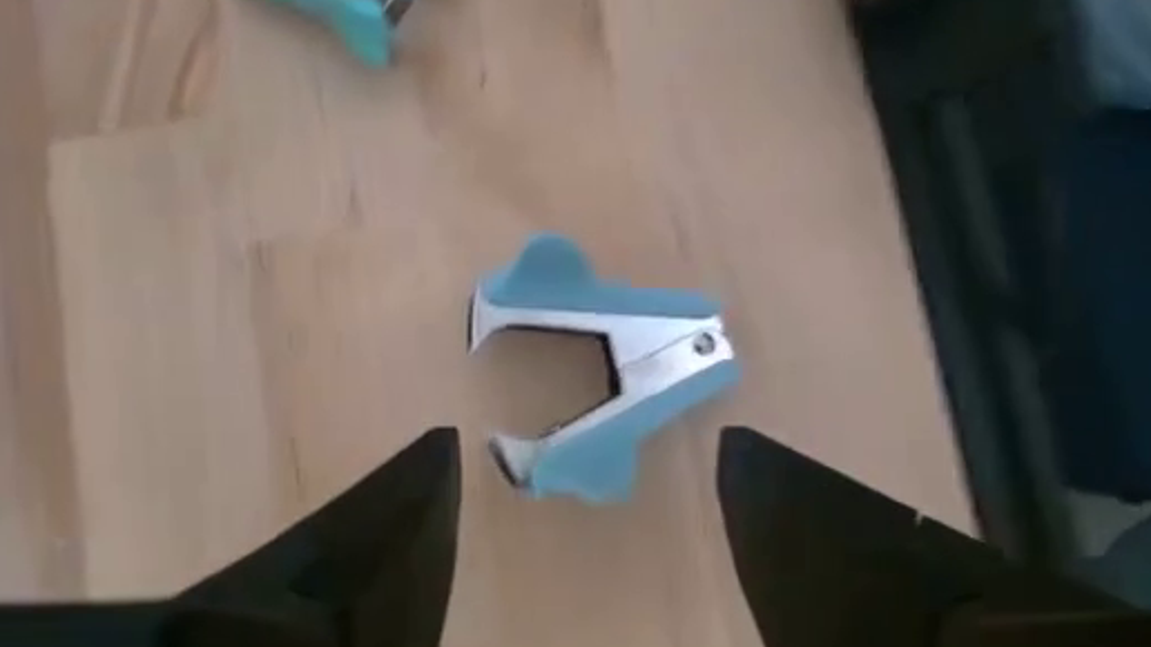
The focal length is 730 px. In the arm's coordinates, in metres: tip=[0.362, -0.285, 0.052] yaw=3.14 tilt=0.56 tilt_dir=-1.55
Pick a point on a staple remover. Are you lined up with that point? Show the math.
Staple remover: pixel (605, 373)
Spot straight below the gripper: (584, 471)
Error right in the image ≈ 0.006 m
Error up in the image ≈ 0.022 m
Image right, in the arm's axes = (cos(yaw), sin(yaw)) = (cos(3.14), sin(3.14)) = (-1.000, 0.002)
Image up, in the arm's axes = (-sin(yaw), cos(yaw)) = (-0.002, -1.000)
Move = error right × image right + error up × image up = 0.006 × (-1.000, 0.002) + 0.022 × (-0.002, -1.000) = (-0.006, -0.022) m
Target = tip + move = (0.362, -0.285) + (-0.006, -0.022) = (0.356, -0.307) m
Distance to move = √((-0.006)² + (-0.022)²) = 0.023 m
Lined up (within 0.02 m)? 0.023 ≥ 0.02, so no
